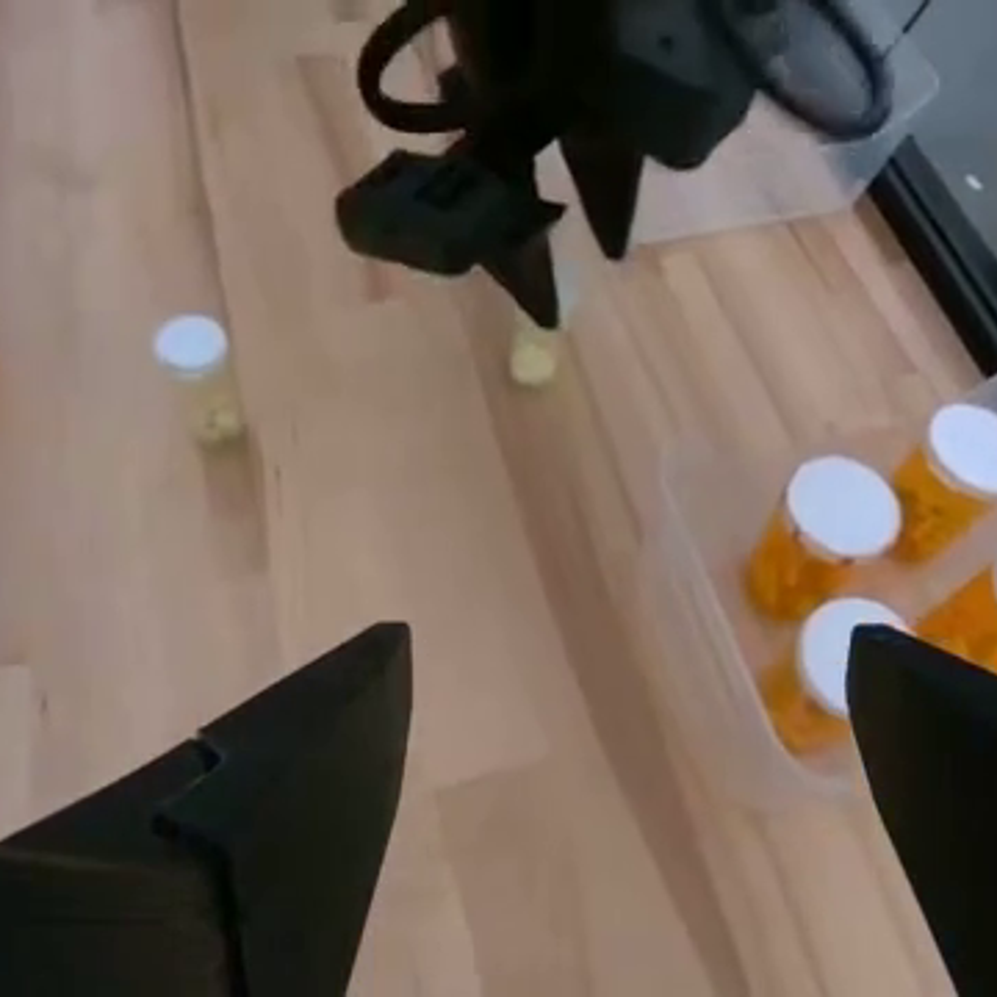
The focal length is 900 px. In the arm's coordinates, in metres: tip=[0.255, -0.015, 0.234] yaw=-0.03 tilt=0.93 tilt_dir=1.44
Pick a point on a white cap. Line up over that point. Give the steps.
White cap: pixel (843, 502)
Going straight down, the gripper lands at: (496, 929)
Offset right in the image: about 0.122 m
Offset up in the image: about 0.143 m
Image right, in the arm's axes = (cos(yaw), sin(yaw)) = (cos(-0.03), sin(-0.03)) = (1.000, -0.030)
Image up, in the arm's axes = (-sin(yaw), cos(yaw)) = (0.030, 1.000)
Move = offset right * image right + offset up * image up = 0.122 * (1.000, -0.030) + 0.143 * (0.030, 1.000) = (0.126, 0.139) m
Target = tip + move = (0.255, -0.015) + (0.126, 0.139) = (0.381, 0.124) m
Length of the move = sqrt(0.126^2 + 0.139^2) = 0.188 m
Already lined up (within 0.02 m)? 0.188 >= 0.02, so no
